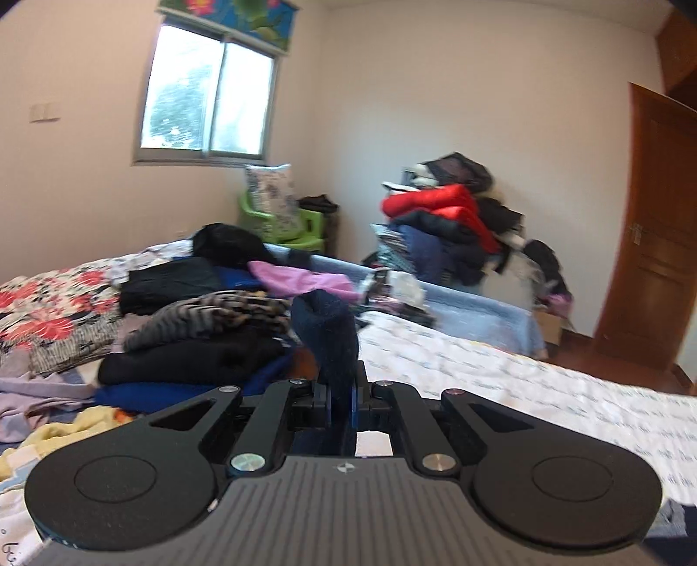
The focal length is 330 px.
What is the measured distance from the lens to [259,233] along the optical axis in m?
2.09

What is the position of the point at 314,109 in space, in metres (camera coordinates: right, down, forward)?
(-0.272, -1.649, 2.611)

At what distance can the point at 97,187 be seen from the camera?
1.29 m

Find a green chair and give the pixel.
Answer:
[311,243]

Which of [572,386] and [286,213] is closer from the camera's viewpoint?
[572,386]

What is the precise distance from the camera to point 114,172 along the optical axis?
1359 millimetres

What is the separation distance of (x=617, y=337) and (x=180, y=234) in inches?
126.40

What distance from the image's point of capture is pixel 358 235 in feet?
8.94

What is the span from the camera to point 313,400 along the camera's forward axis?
0.10 metres

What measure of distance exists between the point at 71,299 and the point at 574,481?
1012 millimetres

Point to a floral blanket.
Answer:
(48, 314)

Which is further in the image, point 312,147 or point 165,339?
point 312,147

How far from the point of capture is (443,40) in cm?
194.5

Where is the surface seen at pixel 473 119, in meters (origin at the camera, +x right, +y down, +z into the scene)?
(0.961, -1.280, 2.031)

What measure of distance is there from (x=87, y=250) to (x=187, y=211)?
708 mm

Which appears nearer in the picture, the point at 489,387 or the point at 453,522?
the point at 453,522

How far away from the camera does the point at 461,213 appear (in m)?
1.59

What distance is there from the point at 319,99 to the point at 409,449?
306.8 centimetres

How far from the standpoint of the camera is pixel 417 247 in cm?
165.7
